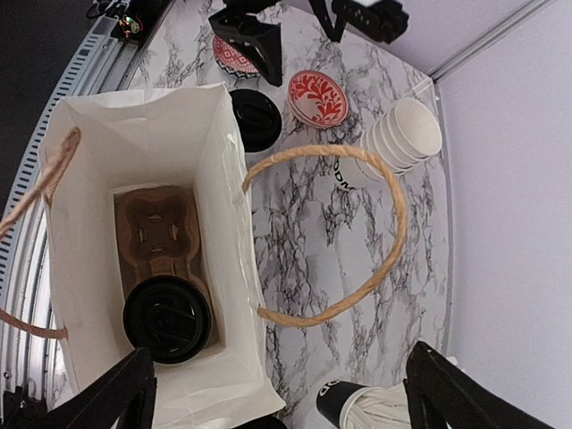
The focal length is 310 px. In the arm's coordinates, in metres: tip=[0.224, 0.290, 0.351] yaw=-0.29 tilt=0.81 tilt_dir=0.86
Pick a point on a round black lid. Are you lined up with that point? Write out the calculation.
Round black lid: at (165, 312)
Where the gripper would land if lowered vertically: (196, 320)
Offset right in the image: about -0.029 m
Offset up in the image: about 0.007 m
Image right, in the arm's axes = (cos(yaw), sin(yaw)) = (cos(-0.29), sin(-0.29)) = (0.958, -0.286)
Image up, in the arm's axes = (-sin(yaw), cos(yaw)) = (0.286, 0.958)
Move = offset right * image right + offset up * image up = -0.029 * (0.958, -0.286) + 0.007 * (0.286, 0.958) = (-0.026, 0.015) m
Goal = tip + move = (0.224, 0.290) + (-0.026, 0.015) = (0.198, 0.305) m
Distance to move = sqrt((-0.026)^2 + 0.015^2) = 0.030 m
Lined up (within 0.02 m)? 0.030 >= 0.02, so no
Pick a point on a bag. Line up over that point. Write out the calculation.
Bag: at (146, 138)
Where the gripper would land if lowered vertically: (196, 320)
Offset right in the image: about -0.059 m
Offset up in the image: about 0.145 m
Image right, in the arm's axes = (cos(yaw), sin(yaw)) = (cos(-0.29), sin(-0.29)) = (0.958, -0.286)
Image up, in the arm's axes = (-sin(yaw), cos(yaw)) = (0.286, 0.958)
Move = offset right * image right + offset up * image up = -0.059 * (0.958, -0.286) + 0.145 * (0.286, 0.958) = (-0.015, 0.156) m
Goal = tip + move = (0.224, 0.290) + (-0.015, 0.156) = (0.209, 0.446) m
Distance to move = sqrt((-0.015)^2 + 0.156^2) = 0.157 m
Already lined up (within 0.02 m)? 0.157 >= 0.02, so no
